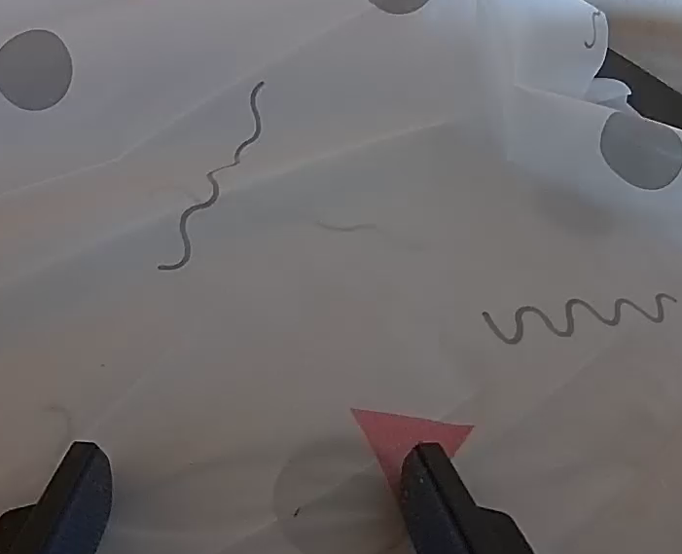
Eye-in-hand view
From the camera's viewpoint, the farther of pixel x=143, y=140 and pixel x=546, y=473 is pixel x=143, y=140.
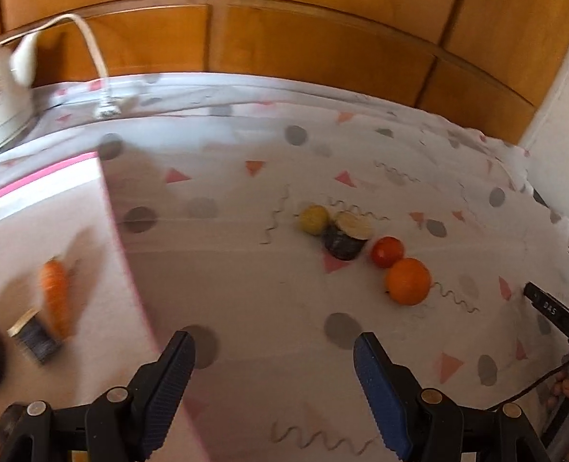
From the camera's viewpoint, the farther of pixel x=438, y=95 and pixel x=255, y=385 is pixel x=438, y=95.
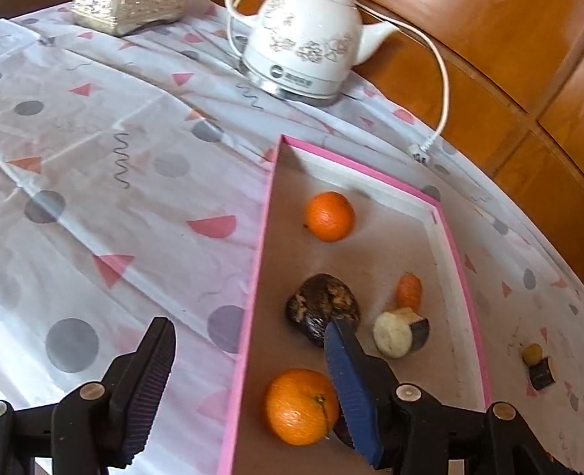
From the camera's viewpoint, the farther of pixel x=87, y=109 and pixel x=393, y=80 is pixel x=393, y=80.
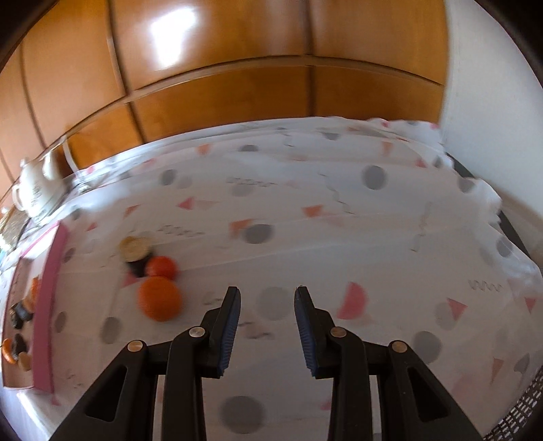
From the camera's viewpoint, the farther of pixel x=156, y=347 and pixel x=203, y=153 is pixel x=203, y=153.
